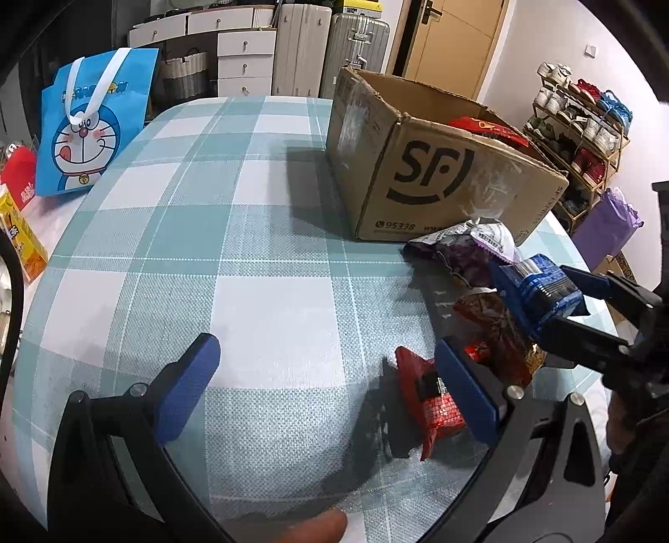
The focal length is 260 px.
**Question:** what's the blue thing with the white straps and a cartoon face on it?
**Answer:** it's a bag with a cartoon cat face printed on it.

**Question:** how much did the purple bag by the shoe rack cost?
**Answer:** can't tell from the photo

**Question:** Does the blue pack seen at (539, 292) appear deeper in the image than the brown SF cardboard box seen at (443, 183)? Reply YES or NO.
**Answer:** NO.

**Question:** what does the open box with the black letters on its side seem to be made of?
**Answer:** looks like cardboard

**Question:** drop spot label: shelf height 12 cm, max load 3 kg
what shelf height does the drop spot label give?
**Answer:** 12 cm

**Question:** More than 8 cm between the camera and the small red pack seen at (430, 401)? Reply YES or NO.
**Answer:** YES.

